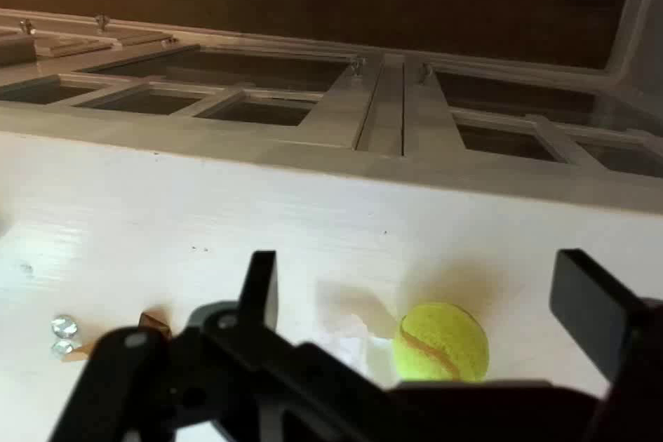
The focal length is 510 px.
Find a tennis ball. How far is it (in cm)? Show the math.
Position in the image: (440, 345)
Endpoints: (391, 341), (488, 342)
Size in the image = sqrt((488 - 391)**2 + (342 - 341)**2) = 97 px
Physical size ~ 6.4 cm
Depth = focal length * physical size / size in the image = 510 * 6.4 / 97 = 33.6 cm
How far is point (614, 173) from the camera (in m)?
0.384
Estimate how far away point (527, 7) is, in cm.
122.2
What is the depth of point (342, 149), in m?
0.383
